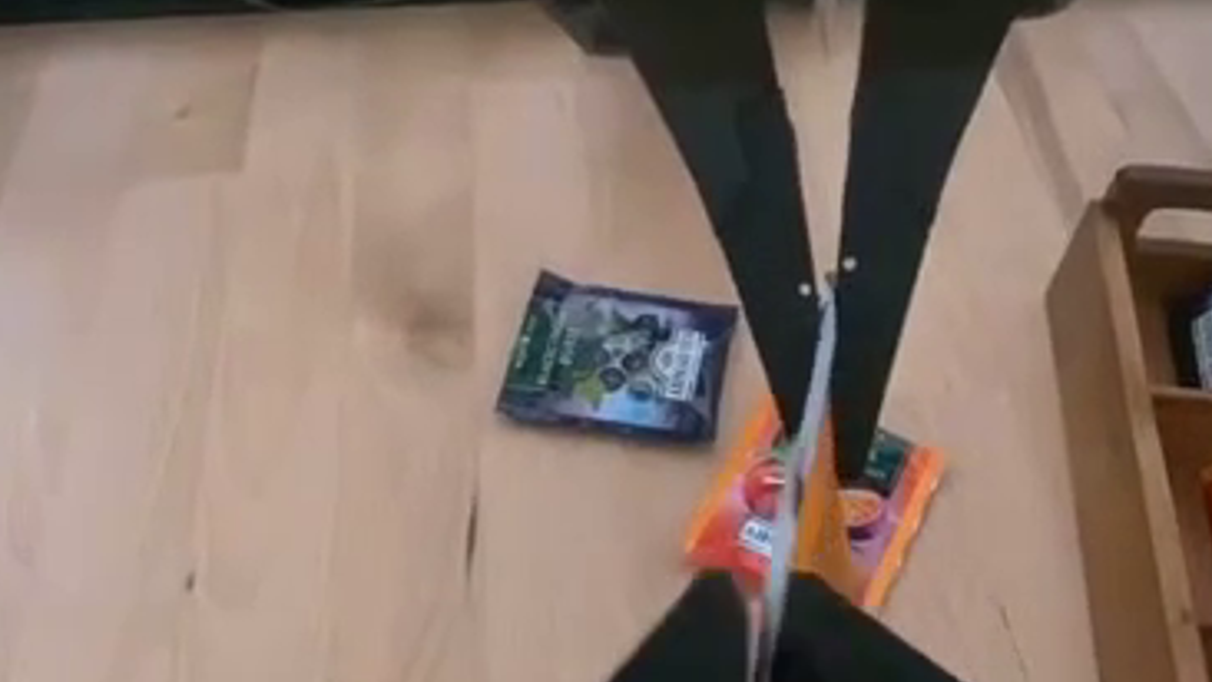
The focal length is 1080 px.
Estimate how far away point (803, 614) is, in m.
0.096
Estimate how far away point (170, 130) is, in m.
0.451
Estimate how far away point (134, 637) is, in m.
0.324
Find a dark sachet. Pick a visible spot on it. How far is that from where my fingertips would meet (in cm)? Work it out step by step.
Where the fingertips would meet: at (766, 638), depth ~ 10.9 cm
Dark sachet: at (617, 355), depth ~ 38.3 cm
Forward = object depth - fingertip depth = 38.3 - 10.9 = 27.4 cm
Right of the fingertips ~ -2.6 cm
Down from the fingertips ~ -5.4 cm
Distance = sqrt(forward**2 + right**2 + down**2) = sqrt(27.4**2 + (-2.6)**2 + (-5.4)**2) = 28.0 cm
